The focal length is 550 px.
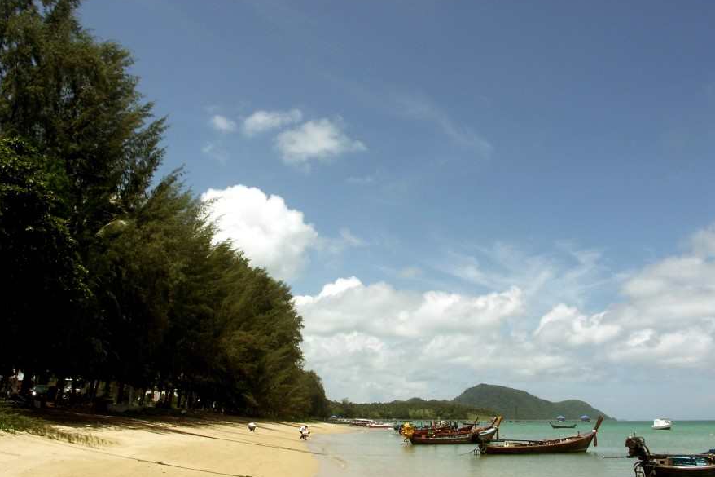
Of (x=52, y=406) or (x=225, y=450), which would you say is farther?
(x=52, y=406)

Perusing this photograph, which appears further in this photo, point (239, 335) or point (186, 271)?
point (239, 335)

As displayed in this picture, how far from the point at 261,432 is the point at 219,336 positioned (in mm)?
7842

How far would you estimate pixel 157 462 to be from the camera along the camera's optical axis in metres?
15.2

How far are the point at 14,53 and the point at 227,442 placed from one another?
19553 millimetres

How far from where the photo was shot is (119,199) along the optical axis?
2590 cm

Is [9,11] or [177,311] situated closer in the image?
[9,11]

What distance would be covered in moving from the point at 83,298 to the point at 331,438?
1703 inches

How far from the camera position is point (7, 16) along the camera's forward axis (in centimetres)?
2423

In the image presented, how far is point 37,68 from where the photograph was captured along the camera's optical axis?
2305 cm

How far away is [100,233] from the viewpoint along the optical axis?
23142 mm

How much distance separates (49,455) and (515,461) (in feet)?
102

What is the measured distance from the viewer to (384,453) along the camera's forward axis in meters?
40.3

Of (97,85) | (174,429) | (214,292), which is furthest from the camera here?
(214,292)

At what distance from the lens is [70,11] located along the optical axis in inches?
1018

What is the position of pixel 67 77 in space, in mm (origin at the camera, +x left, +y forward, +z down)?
(12377, 23515, -6831)

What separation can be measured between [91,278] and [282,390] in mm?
41160

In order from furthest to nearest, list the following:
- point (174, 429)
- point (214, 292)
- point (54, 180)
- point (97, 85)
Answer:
point (214, 292) > point (174, 429) > point (97, 85) > point (54, 180)

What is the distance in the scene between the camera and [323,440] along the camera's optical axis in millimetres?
51270

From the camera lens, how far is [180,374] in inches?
1671

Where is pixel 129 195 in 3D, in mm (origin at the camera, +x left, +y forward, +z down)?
(10944, 26390, -2058)

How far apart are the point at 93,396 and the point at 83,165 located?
63.5ft

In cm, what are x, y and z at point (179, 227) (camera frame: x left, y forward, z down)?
(926, 2866, -58)
